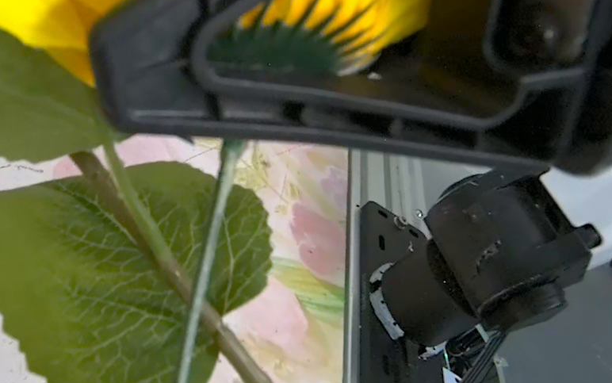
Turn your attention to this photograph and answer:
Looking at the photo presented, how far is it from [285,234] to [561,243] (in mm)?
185

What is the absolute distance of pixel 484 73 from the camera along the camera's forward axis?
0.095 meters

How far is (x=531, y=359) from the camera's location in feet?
1.854

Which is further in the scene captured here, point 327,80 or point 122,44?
point 327,80

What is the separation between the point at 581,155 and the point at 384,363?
0.349 metres

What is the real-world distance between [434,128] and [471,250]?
0.297m

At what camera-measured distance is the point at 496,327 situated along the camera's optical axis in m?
0.384

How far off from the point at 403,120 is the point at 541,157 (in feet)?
0.085

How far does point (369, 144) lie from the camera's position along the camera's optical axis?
0.091 meters

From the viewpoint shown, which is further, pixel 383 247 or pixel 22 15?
pixel 383 247

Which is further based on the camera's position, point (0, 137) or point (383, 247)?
point (383, 247)

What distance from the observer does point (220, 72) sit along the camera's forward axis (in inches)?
2.86

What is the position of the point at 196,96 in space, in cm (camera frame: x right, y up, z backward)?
(-1.5, 1.3, -7.3)

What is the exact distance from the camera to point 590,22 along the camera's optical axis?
8.9 centimetres

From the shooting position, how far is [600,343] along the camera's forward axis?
2.158ft

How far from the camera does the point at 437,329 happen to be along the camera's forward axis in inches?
16.63

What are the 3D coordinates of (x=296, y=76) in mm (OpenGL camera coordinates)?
(-2, 17, -83)

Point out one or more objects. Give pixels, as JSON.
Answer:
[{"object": "thin green wire stem", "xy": [201, 285]}]
